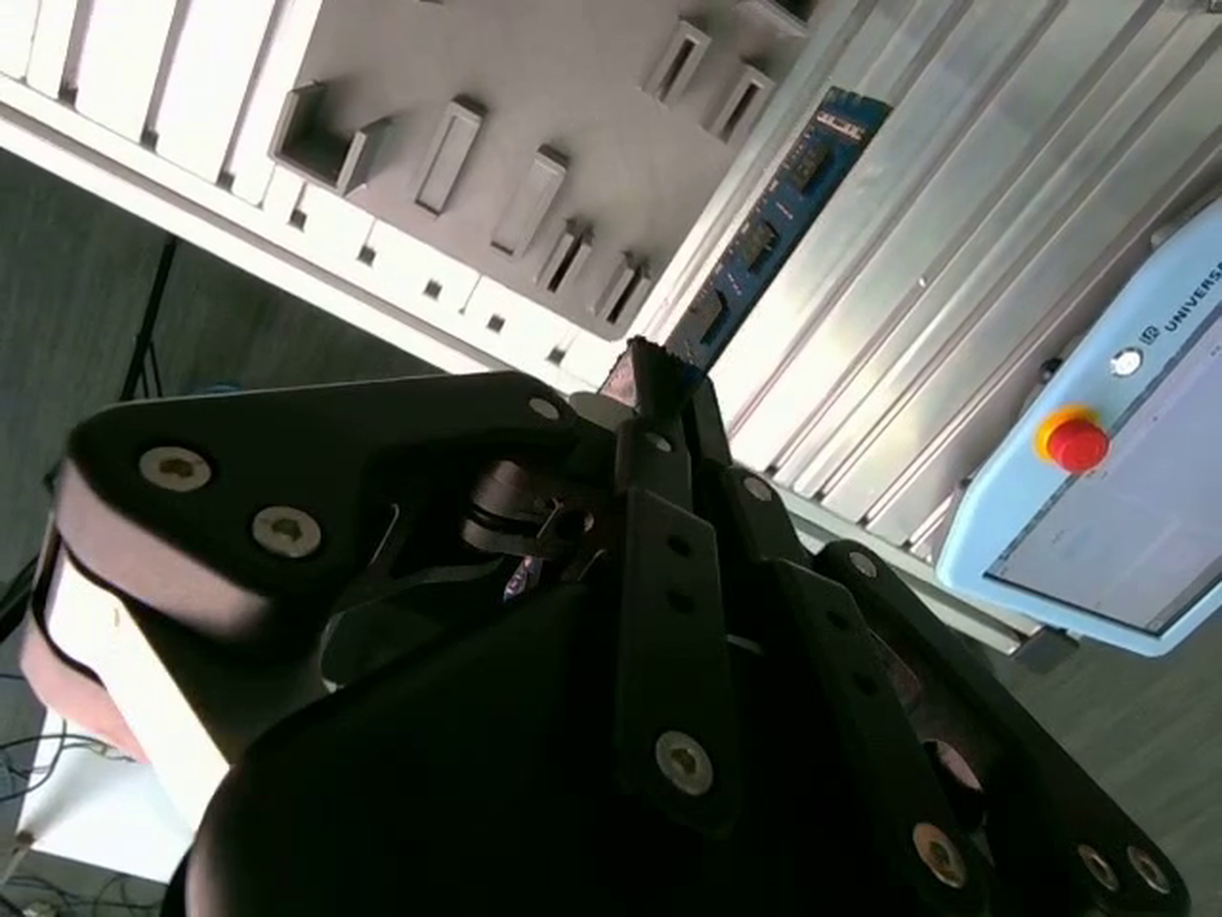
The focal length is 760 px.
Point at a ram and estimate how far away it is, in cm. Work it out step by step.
Pixel: (787, 201)
Endpoints: (682, 355), (863, 96)
Apparent size = sqrt((863 - 682)**2 + (355 - 96)**2) = 316 px
Physical size ~ 6.1 cm
Distance = focal length * physical size / apparent size = 760 * 6.1 / 316 = 14.7 cm
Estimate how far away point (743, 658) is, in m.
0.10
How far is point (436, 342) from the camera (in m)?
0.44
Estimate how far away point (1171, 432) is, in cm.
44.1
